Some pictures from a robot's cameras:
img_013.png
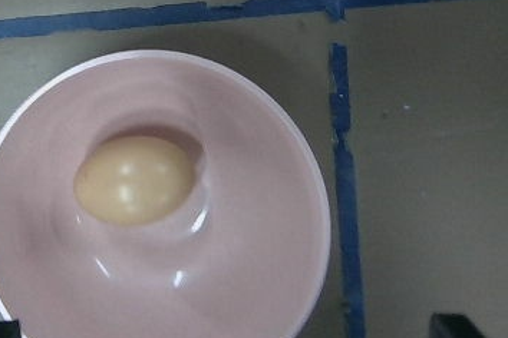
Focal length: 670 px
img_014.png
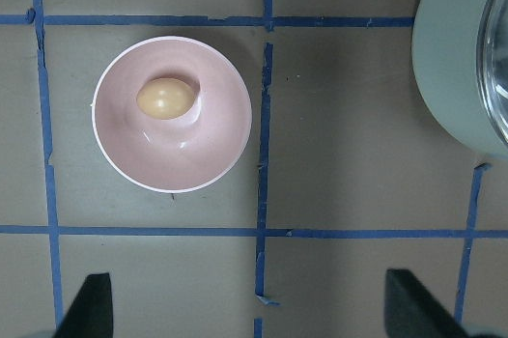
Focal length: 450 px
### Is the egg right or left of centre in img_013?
left

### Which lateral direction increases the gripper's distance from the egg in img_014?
right

